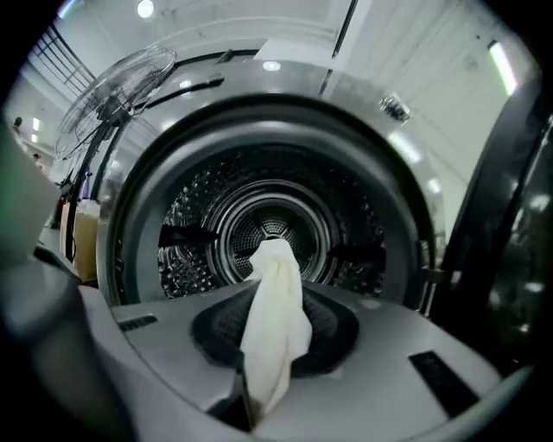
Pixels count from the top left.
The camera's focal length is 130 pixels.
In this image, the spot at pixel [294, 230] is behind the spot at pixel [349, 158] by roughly 0.455 m.
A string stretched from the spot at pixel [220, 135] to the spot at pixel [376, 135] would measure 0.195 m.
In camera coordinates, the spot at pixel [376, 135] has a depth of 0.128 m.
